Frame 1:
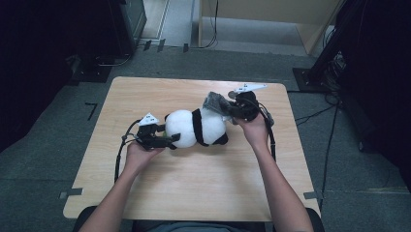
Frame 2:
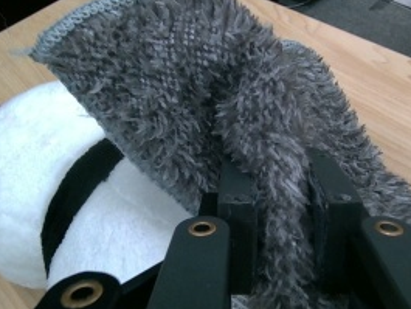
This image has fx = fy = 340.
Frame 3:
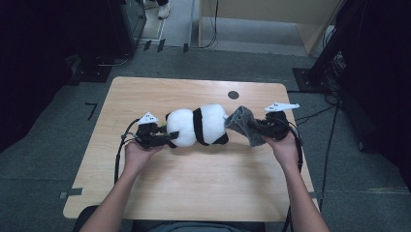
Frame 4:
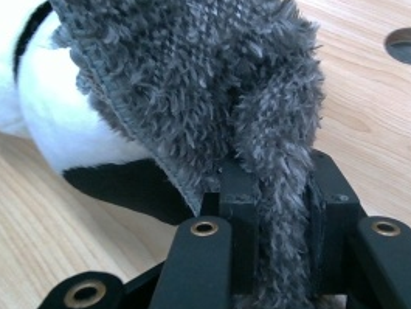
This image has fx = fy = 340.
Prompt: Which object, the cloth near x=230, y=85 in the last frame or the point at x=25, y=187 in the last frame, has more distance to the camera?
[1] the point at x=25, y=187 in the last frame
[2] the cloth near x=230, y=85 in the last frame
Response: [1] the point at x=25, y=187 in the last frame

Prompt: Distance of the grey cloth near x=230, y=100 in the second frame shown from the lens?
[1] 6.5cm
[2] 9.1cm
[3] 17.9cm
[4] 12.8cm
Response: [2] 9.1cm

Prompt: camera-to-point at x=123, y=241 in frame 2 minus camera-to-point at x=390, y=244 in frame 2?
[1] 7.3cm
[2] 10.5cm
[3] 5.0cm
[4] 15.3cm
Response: [1] 7.3cm

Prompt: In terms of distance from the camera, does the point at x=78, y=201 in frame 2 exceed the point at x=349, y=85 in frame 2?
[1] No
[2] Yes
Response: [1] No

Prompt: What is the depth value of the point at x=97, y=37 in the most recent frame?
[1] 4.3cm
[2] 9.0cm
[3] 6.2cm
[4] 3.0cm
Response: [2] 9.0cm

